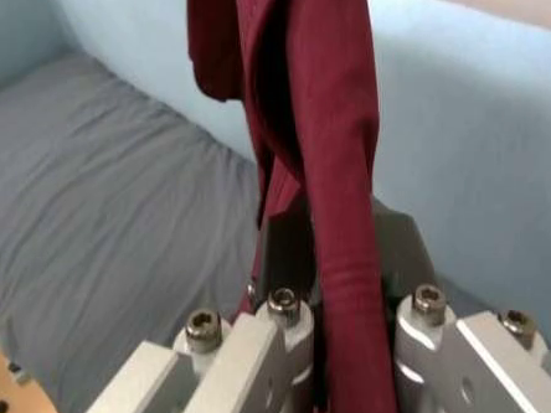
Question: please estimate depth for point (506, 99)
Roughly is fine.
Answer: Somewhere near 63 centimeters.

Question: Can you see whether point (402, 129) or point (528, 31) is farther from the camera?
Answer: The more distant is point (402, 129).

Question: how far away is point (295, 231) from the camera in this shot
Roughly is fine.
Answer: Roughly 12 centimeters.

